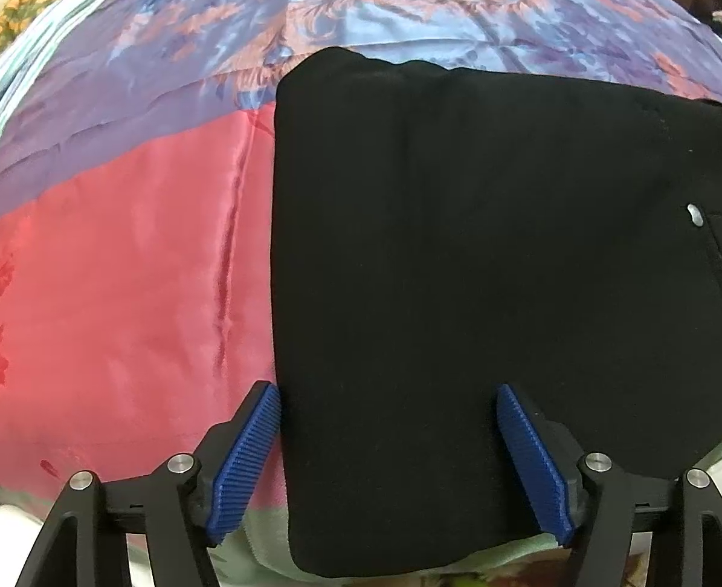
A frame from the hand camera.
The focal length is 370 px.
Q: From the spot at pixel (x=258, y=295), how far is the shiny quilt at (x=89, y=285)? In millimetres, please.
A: 119 millimetres
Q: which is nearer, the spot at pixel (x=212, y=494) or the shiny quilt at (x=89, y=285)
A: the spot at pixel (x=212, y=494)
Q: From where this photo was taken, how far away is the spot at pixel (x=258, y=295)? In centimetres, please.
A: 17.1 centimetres
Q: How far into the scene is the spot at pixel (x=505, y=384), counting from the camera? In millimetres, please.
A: 108 millimetres
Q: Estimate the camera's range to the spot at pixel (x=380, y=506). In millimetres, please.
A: 99 millimetres
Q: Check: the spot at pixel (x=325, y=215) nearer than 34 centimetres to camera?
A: yes
